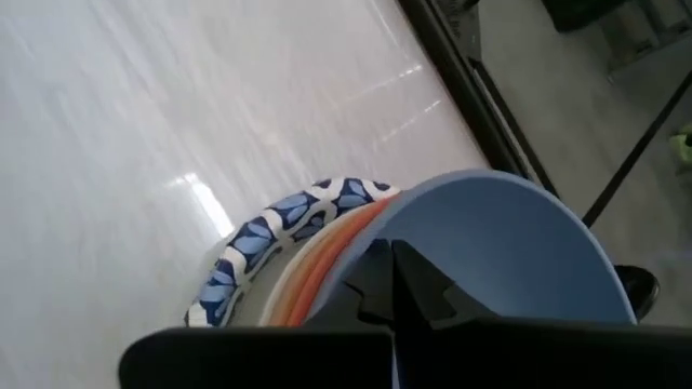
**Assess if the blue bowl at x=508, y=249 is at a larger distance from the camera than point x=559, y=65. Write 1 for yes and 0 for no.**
0

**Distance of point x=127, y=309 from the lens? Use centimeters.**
Its depth is about 17.8 centimeters.

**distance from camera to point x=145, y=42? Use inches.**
It's about 8.4 inches away.

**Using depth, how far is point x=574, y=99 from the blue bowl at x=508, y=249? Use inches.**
Just about 88.1 inches.

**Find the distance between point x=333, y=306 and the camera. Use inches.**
The depth is 2.5 inches.

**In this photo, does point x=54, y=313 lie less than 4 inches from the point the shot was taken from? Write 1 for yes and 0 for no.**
0

